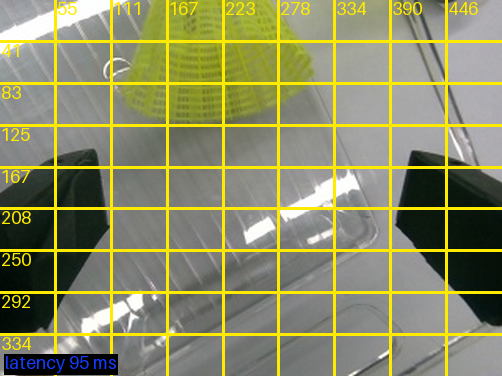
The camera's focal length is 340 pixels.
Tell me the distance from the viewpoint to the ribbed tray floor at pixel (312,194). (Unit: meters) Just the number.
0.17

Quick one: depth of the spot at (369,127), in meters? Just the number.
0.17

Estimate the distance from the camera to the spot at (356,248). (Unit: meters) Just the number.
0.18

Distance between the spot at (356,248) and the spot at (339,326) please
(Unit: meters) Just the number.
0.04

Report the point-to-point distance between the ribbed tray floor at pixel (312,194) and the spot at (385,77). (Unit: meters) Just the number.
0.07

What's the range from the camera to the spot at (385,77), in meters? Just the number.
0.17

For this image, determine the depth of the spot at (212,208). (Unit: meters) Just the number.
0.16

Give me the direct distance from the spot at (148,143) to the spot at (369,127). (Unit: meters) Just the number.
0.11

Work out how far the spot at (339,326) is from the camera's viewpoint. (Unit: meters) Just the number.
0.18

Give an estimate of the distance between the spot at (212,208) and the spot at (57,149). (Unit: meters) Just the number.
0.07

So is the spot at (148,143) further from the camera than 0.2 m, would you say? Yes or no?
No

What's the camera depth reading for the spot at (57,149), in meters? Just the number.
0.14

